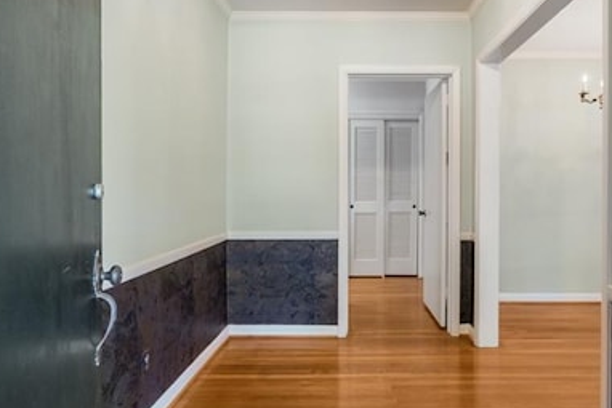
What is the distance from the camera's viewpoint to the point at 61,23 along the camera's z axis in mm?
984

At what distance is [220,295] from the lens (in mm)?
3521

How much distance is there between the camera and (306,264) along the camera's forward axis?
3.67m

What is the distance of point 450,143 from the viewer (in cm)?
348

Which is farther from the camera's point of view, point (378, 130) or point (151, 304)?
point (378, 130)

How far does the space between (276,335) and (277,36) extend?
7.41ft

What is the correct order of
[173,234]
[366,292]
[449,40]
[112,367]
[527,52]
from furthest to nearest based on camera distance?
[366,292] → [527,52] → [449,40] → [173,234] → [112,367]

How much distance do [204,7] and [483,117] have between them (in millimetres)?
1988

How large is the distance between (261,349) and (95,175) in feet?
8.15

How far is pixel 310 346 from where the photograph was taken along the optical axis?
11.3ft

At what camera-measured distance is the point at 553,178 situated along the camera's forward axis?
4.33m

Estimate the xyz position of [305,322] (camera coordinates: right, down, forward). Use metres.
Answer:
(0.01, 0.89, 3.68)

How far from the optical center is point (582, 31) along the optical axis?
3.63 m

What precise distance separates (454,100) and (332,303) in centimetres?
179

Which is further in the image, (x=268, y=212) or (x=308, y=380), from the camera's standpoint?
(x=268, y=212)

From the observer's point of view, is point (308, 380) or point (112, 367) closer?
point (112, 367)

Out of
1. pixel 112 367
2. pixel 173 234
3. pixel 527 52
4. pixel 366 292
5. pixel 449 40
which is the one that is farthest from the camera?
pixel 366 292

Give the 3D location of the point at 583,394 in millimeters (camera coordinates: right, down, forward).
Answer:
(1530, 1043, 2504)

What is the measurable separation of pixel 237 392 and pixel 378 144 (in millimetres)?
4004

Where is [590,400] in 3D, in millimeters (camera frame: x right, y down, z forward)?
(1516, 1044, 2423)

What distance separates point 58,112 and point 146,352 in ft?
5.14

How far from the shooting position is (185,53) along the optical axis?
8.97 feet

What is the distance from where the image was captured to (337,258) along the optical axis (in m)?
3.65
